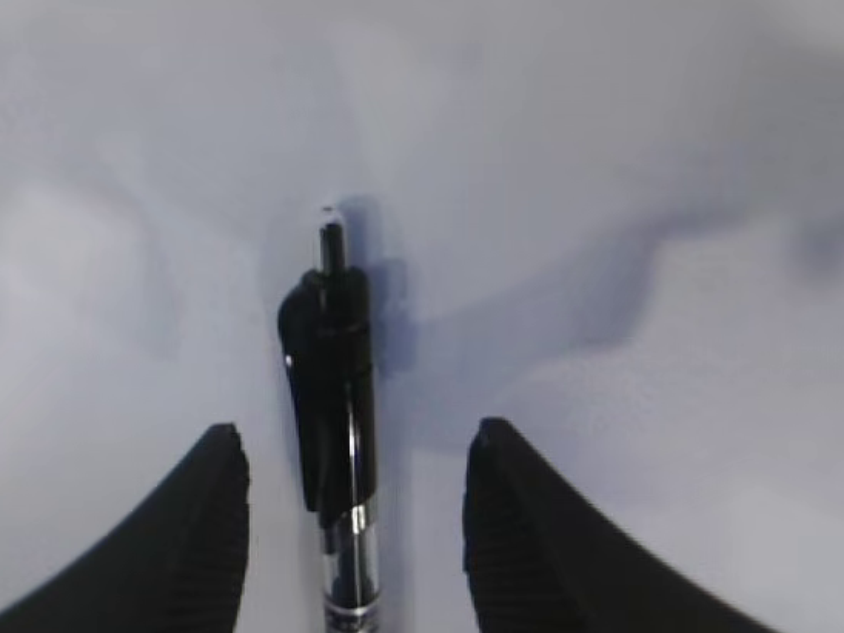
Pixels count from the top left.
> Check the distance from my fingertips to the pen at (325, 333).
My estimate: 0.02 meters.
